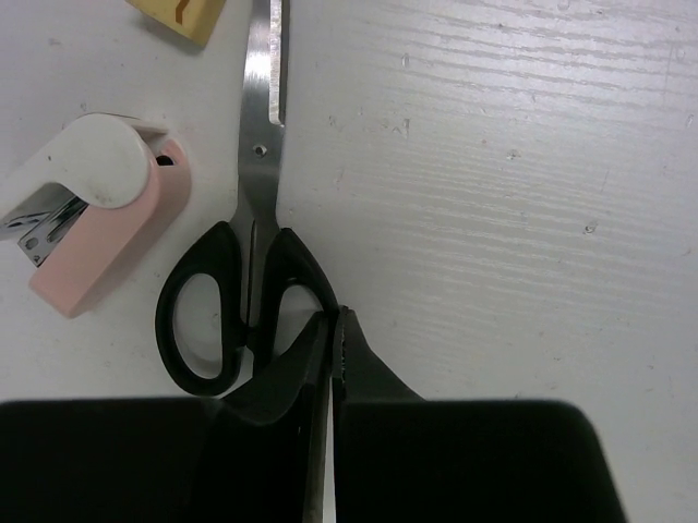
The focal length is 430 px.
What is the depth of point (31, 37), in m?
0.136
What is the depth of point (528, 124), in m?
0.130
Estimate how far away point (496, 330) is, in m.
0.146
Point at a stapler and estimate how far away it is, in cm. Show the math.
Position in the image: (91, 202)
Opposite edges: (29, 258), (170, 139)
Apparent span = √((170 − 29)² + (258 − 139)²) = 185 px
Physical span ≈ 5.7 cm
Depth = focal length × physical span / apparent span = 430 × 5.7 / 185 = 13.2 cm
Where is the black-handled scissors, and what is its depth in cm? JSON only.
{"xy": [253, 282], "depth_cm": 14.6}
